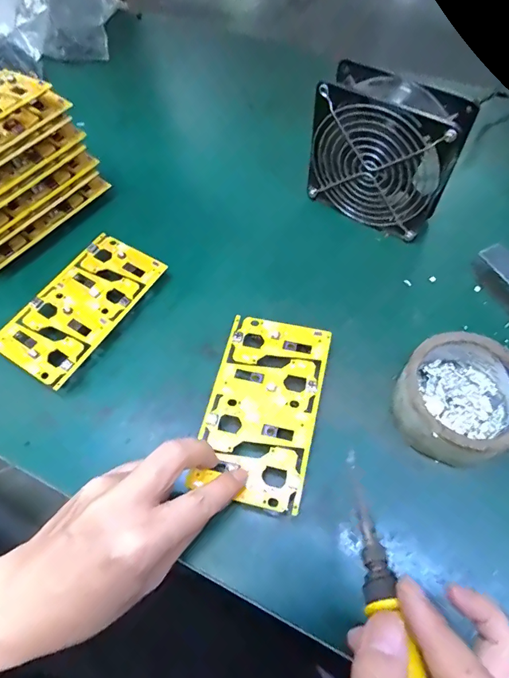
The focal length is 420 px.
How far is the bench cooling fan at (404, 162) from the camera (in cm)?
37.3
